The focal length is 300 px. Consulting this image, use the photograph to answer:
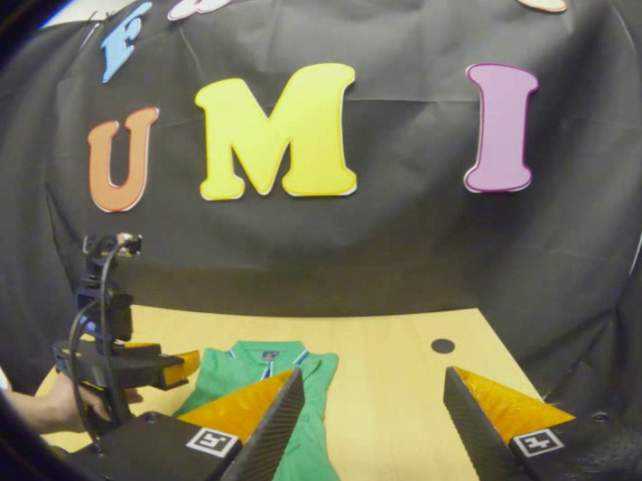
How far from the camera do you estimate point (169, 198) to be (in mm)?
639

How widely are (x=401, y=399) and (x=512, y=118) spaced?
2.154ft

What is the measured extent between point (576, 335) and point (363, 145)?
831mm

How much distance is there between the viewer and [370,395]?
453 millimetres

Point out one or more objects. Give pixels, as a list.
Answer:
- shirt [303, 462]

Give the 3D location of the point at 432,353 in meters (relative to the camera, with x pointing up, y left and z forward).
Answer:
(-0.279, -0.232, 0.543)

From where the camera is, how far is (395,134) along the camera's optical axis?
0.52 metres

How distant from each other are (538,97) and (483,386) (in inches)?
25.19

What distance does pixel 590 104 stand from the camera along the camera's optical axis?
363mm

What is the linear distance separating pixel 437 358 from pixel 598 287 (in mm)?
502

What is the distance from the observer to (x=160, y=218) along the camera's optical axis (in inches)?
25.77

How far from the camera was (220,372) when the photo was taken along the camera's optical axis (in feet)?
1.73

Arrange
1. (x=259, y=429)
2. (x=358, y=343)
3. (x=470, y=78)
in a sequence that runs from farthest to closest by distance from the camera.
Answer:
(x=358, y=343) → (x=470, y=78) → (x=259, y=429)

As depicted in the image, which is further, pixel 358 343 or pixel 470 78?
pixel 358 343

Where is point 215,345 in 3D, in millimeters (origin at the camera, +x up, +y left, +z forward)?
(-277, 264, 619)

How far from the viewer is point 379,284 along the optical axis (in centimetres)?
65.6

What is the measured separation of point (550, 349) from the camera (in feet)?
1.90

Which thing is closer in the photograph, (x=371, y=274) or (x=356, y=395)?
(x=356, y=395)
